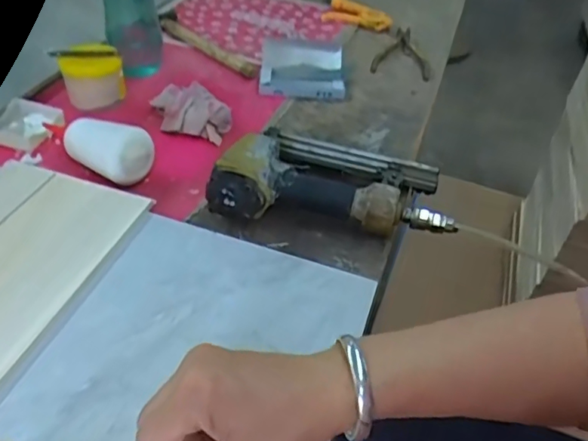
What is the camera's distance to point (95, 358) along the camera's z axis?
17.02 inches

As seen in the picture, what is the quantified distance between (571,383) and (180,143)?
20.62 inches

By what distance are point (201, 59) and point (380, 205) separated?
0.45 meters

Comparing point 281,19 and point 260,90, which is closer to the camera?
point 260,90

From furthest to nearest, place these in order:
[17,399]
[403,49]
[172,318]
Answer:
[403,49], [172,318], [17,399]

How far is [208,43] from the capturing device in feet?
2.81

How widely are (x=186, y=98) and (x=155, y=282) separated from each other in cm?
30.7

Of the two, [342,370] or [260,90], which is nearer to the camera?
[342,370]

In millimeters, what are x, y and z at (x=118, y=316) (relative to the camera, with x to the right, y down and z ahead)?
(-150, 82, 461)

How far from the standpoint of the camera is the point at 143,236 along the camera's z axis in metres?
0.53

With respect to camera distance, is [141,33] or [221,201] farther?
[141,33]

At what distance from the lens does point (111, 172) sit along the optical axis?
1.927 feet

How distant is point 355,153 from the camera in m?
0.64

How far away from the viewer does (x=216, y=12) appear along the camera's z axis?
100.2 cm

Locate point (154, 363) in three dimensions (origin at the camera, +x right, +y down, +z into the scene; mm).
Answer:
(-112, 115, 433)

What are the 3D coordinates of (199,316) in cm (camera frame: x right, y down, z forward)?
(-8.2, 8.3, 47.0)

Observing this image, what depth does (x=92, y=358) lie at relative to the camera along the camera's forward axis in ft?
1.42

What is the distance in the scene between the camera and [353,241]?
22.08 inches

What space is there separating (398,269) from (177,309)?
394 millimetres

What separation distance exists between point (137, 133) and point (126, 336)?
24.6 centimetres

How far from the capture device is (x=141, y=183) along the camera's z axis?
0.62 meters

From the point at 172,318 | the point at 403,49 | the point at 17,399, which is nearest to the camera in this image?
the point at 17,399

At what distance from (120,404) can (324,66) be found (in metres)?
0.59
